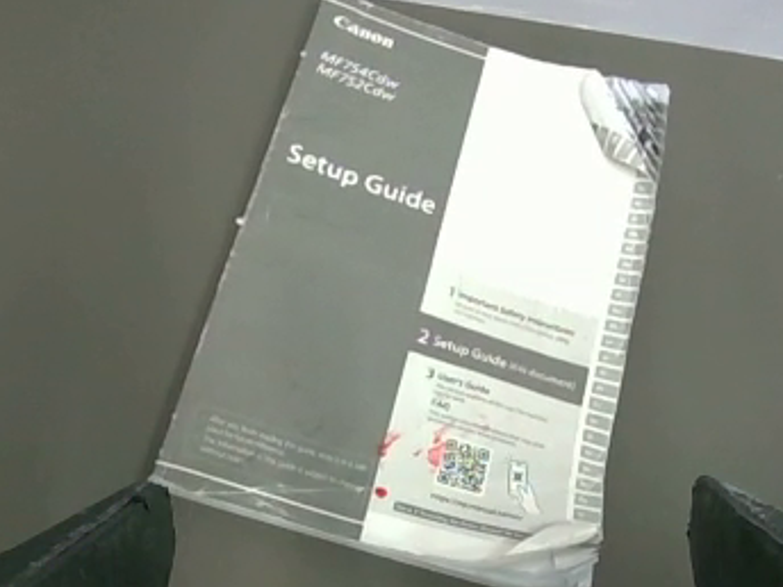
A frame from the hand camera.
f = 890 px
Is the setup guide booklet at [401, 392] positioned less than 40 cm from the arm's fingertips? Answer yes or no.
yes
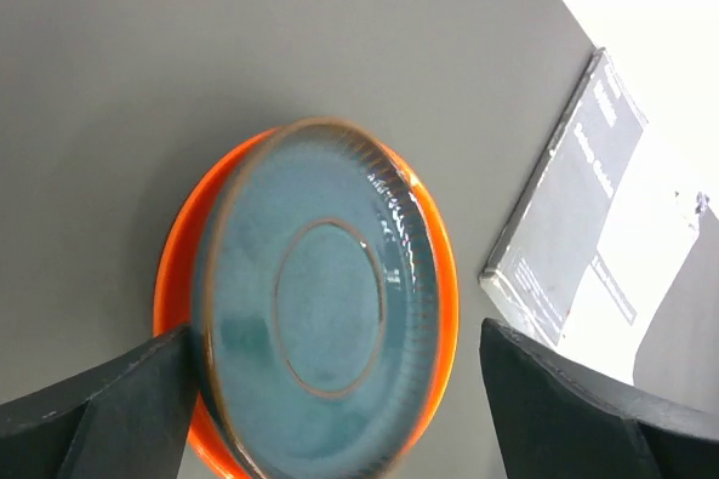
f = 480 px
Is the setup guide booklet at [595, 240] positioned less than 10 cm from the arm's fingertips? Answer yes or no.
no
